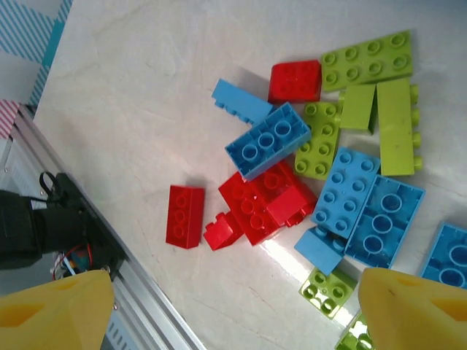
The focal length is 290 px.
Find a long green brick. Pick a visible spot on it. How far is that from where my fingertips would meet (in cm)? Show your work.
Where the fingertips would meet: at (234, 284), depth ≈ 9.3 cm
Long green brick: at (398, 95), depth ≈ 18.8 cm
Forward = object depth - fingertip depth = 18.8 - 9.3 = 9.5 cm
Right of the fingertips ≈ 11.0 cm
Down from the fingertips ≈ -8.9 cm
Distance = sqrt(forward^2 + right^2 + down^2) = sqrt(9.5^2 + 11.0^2 + (-8.9)^2) = 17.0 cm
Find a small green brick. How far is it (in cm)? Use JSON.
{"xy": [355, 339], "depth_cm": 21.8}
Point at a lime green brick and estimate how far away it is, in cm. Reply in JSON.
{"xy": [381, 58], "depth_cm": 21.4}
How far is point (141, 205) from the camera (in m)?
0.365
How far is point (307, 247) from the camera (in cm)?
21.8
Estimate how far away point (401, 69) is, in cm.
20.5
